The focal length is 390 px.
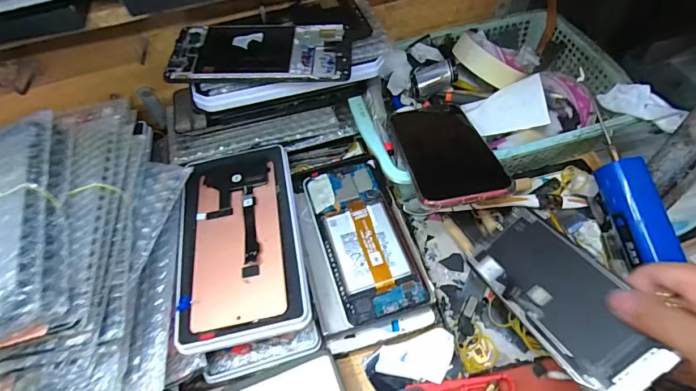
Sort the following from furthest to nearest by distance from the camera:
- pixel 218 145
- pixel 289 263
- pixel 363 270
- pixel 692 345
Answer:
pixel 218 145, pixel 363 270, pixel 289 263, pixel 692 345

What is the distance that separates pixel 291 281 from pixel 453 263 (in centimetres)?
16.1

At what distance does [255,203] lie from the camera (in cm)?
35.5

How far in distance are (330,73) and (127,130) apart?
0.560ft

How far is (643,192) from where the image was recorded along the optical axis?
33.2 cm

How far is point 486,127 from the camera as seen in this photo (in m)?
0.399

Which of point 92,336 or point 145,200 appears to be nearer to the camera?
point 92,336

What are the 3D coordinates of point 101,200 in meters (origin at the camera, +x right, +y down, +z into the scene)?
(-0.173, 0.003, 0.276)

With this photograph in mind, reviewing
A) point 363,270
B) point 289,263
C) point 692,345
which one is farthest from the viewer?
point 363,270

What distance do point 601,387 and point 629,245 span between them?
0.130 m

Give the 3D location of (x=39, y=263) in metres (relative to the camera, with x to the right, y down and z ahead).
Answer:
(-0.174, 0.038, 0.222)

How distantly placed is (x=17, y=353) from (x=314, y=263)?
0.219 metres

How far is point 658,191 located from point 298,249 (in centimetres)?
30.6

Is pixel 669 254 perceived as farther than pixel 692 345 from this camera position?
Yes

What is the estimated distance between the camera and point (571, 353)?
0.926ft

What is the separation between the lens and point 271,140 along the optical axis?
400mm

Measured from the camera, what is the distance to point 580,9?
0.681 m

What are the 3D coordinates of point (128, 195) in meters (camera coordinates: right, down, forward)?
(-0.167, 0.000, 0.300)

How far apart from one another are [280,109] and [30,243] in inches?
9.13

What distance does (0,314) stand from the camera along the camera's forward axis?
20.3cm

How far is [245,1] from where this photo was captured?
361mm

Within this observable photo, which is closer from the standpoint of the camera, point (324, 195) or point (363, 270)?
point (363, 270)

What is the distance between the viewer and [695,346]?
0.736 ft
